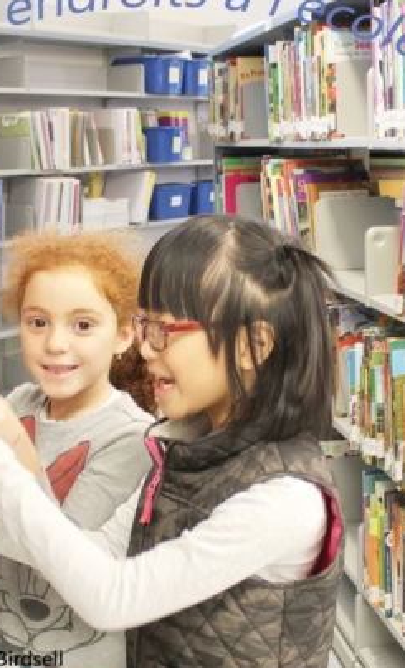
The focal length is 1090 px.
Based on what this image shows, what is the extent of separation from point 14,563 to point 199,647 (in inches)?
15.3

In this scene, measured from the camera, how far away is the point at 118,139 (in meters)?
6.67

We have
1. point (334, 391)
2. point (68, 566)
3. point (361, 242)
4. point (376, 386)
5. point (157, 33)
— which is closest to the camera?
point (68, 566)

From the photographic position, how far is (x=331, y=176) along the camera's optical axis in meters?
3.67

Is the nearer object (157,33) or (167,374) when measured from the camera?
(167,374)

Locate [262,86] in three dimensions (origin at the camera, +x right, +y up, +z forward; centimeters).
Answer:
(25, 103, 459)

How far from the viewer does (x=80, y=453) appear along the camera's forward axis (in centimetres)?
149

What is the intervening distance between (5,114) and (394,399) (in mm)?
3883

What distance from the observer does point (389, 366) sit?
270 cm

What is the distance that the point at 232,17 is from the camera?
8.99 m

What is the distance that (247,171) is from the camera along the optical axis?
4.72 meters

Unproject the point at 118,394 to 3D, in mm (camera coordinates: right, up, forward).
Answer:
(-122, -87, 1579)

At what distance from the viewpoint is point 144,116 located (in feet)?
23.2

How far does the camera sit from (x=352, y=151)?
13.7 feet

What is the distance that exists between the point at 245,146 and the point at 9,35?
6.44 feet

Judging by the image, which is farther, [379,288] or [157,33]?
[157,33]

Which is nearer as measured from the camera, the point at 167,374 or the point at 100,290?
the point at 167,374

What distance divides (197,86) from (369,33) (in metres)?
4.38

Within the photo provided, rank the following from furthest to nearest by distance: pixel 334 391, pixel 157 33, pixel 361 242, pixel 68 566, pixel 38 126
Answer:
pixel 157 33 → pixel 38 126 → pixel 361 242 → pixel 334 391 → pixel 68 566

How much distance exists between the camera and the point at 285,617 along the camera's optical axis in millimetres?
1263

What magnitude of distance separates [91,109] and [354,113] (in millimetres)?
3830

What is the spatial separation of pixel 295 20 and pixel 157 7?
512 cm

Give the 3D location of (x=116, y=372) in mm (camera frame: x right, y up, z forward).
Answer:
(-138, -63, 1754)
